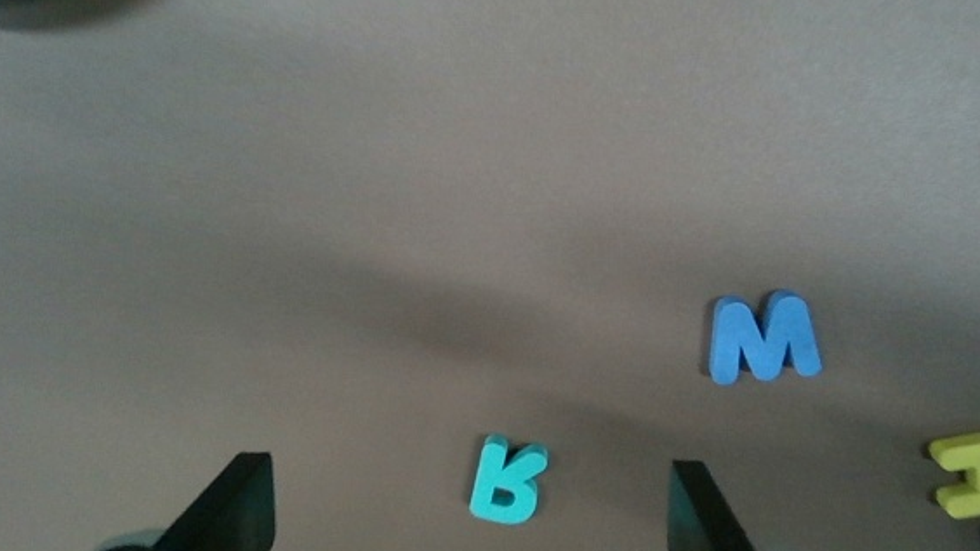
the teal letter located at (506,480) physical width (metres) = 0.025
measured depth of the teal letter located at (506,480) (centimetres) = 26.0
